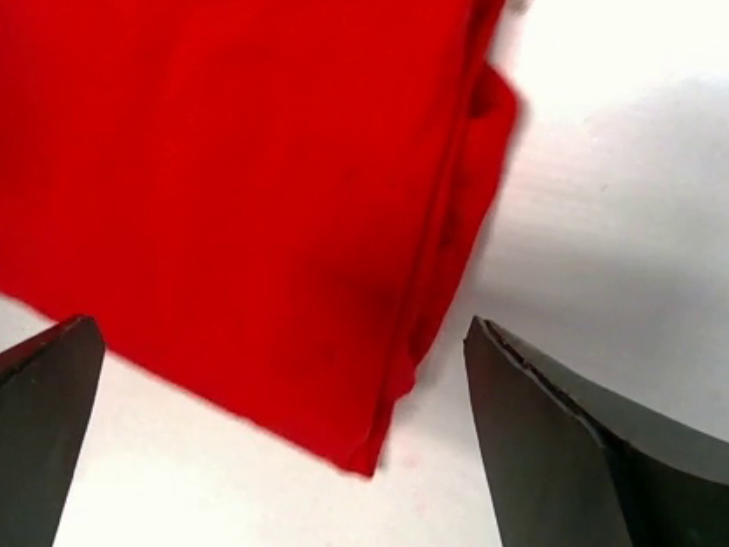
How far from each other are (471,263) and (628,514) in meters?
0.18

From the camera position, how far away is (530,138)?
23.4 cm

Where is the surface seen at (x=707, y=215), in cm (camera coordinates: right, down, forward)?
(10.5, -1.8, 21.8)

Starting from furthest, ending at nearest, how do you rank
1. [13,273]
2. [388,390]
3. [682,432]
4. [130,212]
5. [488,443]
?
[13,273]
[130,212]
[388,390]
[488,443]
[682,432]

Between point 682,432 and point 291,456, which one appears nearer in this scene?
point 682,432

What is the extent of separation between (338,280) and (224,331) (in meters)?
0.06

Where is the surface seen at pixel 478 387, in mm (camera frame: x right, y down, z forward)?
(23, 23, 143)

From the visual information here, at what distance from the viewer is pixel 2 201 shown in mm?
301

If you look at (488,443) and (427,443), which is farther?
(427,443)

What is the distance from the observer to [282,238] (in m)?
0.26

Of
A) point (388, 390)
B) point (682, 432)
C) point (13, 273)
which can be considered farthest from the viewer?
point (13, 273)

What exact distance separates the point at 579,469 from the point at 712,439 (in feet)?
0.05

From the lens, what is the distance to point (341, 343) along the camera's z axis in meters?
0.26

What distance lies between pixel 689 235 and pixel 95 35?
0.755ft

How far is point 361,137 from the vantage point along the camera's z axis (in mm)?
236

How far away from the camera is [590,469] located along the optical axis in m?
0.09

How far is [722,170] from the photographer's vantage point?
0.21 meters

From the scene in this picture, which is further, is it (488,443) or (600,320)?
(600,320)

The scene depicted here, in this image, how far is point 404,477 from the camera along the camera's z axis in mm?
292

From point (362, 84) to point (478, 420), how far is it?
0.13 metres

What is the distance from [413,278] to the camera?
9.23 inches

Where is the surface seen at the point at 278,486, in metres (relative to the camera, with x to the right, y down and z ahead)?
(-0.041, 0.101, 0.325)

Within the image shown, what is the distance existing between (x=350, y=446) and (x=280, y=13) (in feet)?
0.54
